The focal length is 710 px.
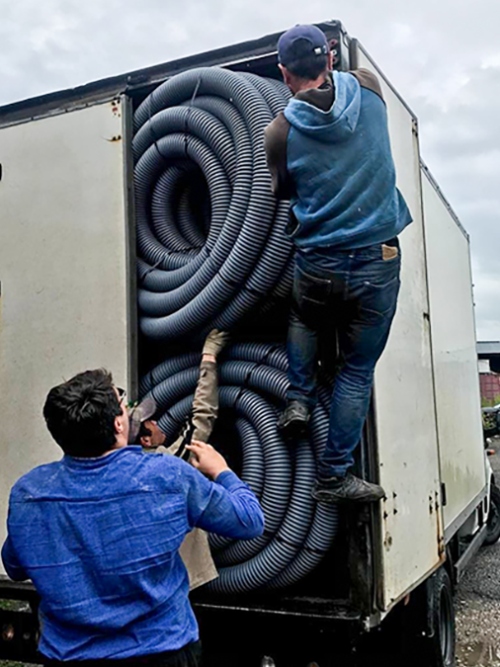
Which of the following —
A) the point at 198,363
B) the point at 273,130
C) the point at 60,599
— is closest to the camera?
the point at 60,599

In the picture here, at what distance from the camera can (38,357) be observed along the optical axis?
10.6ft

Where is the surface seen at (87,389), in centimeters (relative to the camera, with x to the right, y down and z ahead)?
(-42, 15, 184)

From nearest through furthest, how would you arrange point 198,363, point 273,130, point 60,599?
point 60,599, point 273,130, point 198,363

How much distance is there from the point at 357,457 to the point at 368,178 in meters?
1.08

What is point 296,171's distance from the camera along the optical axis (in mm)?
2658

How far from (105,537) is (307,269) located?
4.38ft

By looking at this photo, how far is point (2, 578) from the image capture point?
3.16 metres

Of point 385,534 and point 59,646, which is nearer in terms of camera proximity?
point 59,646

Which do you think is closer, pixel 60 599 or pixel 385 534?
pixel 60 599

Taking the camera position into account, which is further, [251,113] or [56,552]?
[251,113]

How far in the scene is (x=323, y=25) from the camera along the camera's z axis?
291cm

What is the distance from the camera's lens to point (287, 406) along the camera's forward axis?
9.20 ft

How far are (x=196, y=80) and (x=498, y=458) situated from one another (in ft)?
47.4

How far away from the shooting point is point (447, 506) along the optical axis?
388 cm

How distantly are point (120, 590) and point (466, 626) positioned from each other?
155 inches

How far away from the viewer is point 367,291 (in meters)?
2.68

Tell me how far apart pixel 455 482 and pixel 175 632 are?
290 centimetres

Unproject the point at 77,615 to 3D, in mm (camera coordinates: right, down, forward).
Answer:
(-416, 679, 1724)

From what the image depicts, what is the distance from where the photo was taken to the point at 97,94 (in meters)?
3.31

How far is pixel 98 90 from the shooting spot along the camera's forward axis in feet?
10.9

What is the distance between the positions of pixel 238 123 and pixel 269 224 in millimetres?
489

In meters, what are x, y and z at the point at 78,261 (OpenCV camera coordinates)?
(-0.77, -0.33, 3.20)
